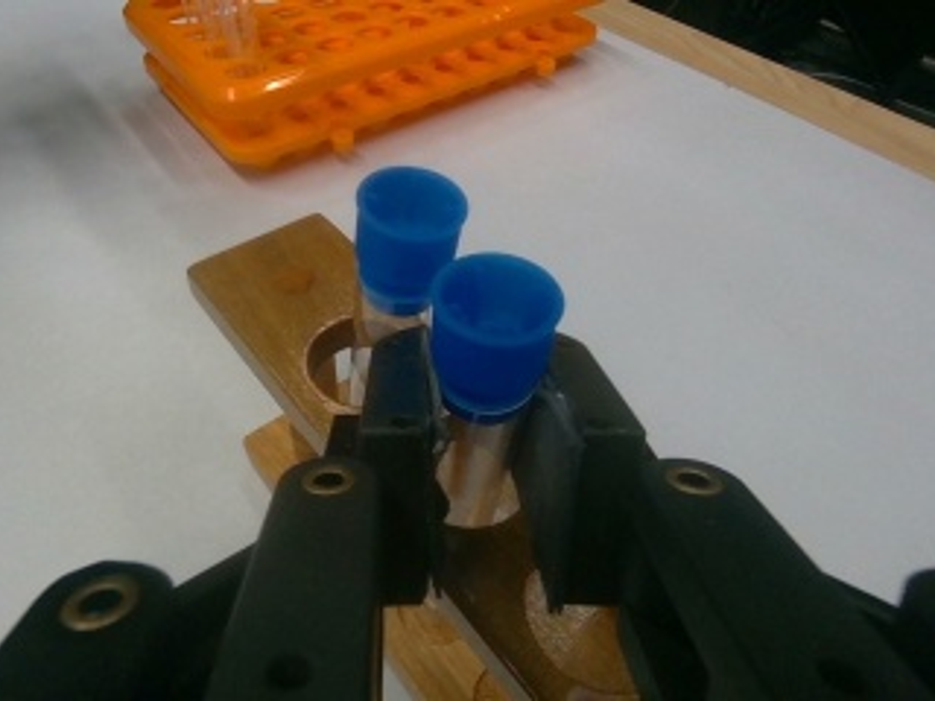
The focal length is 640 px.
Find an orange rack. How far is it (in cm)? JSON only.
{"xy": [363, 62], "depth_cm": 29.0}
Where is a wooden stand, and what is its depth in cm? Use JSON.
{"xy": [264, 273], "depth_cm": 13.9}
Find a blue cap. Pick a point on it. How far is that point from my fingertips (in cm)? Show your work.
Where the fingertips would meet: at (461, 386), depth ≈ 11.2 cm
Blue cap: at (410, 200), depth ≈ 7.7 cm
Forward = object depth - fingertip depth = 7.7 - 11.2 = -3.5 cm
Right of the fingertips ≈ -0.9 cm
Down from the fingertips ≈ -2.5 cm
Total distance = sqrt(forward^2 + right^2 + down^2) = sqrt((-3.5)^2 + (-0.9)^2 + (-2.5)^2) = 4.4 cm
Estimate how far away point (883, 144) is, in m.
0.371
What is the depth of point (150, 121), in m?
0.338
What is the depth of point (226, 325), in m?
0.130
